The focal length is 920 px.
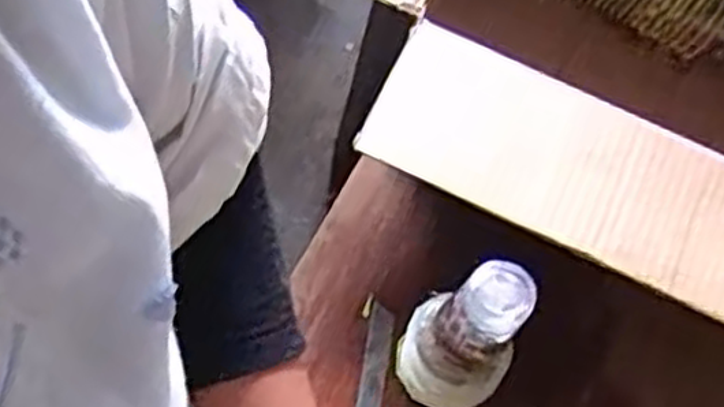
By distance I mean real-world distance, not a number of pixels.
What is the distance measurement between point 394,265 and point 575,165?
171 mm

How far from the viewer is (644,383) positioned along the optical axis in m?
0.663

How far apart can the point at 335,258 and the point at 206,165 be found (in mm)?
363

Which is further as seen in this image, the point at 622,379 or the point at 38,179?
the point at 622,379

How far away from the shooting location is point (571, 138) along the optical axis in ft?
2.051

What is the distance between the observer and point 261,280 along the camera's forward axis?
41.8 centimetres

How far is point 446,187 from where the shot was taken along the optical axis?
60.1cm

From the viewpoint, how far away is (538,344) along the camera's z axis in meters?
0.685

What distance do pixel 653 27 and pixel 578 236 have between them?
27.4 centimetres

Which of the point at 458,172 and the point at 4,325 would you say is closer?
the point at 4,325

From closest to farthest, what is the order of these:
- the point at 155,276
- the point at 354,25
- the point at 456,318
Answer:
the point at 155,276 → the point at 456,318 → the point at 354,25

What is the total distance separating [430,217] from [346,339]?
115 millimetres

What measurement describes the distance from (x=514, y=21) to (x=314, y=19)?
0.722m

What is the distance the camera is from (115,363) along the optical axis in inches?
9.47

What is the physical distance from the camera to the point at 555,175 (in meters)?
0.612

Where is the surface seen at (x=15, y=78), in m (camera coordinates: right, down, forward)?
(-0.080, -0.029, 0.207)

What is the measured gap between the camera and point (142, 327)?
246mm

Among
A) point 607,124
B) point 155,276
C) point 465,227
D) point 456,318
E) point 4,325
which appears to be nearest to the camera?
point 4,325

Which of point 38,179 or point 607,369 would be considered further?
point 607,369

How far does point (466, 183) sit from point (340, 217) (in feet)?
0.554

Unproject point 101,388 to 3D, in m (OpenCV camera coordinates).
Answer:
(-0.069, 0.049, 0.238)

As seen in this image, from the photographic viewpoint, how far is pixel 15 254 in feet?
0.722

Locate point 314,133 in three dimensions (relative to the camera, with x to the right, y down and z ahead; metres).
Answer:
(-0.077, -0.114, 1.495)
